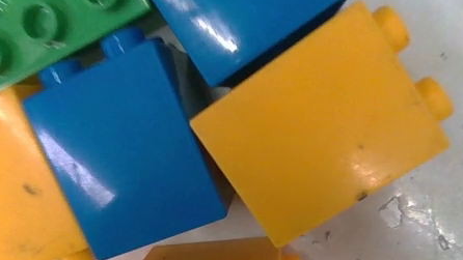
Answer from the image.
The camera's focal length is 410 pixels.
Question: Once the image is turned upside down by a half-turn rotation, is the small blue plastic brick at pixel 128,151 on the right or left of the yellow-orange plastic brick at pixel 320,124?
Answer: right

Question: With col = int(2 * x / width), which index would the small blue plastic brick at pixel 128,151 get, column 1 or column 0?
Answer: column 0

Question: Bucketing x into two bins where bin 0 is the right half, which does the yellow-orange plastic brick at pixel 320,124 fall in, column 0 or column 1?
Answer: column 0

